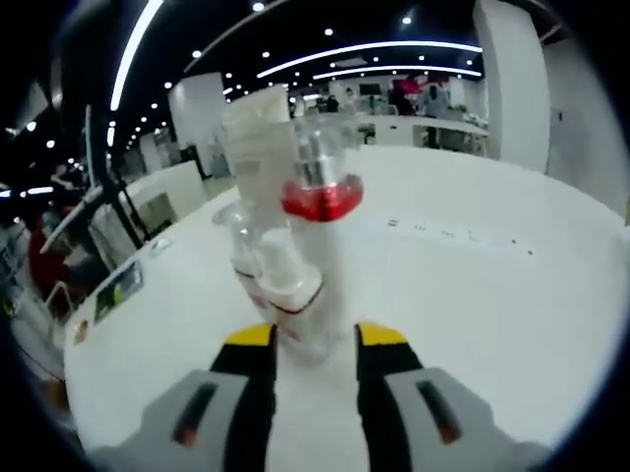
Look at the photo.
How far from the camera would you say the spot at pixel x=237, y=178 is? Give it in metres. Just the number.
0.13
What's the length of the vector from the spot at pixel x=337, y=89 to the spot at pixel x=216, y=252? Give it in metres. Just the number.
5.97
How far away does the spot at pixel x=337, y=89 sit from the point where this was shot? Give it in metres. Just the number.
4.66
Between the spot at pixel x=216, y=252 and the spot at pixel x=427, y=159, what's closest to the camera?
spot at pixel x=216, y=252
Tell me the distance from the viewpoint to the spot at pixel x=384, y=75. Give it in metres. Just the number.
4.10
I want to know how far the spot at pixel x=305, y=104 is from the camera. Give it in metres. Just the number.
4.83
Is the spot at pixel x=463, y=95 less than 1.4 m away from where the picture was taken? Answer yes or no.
No
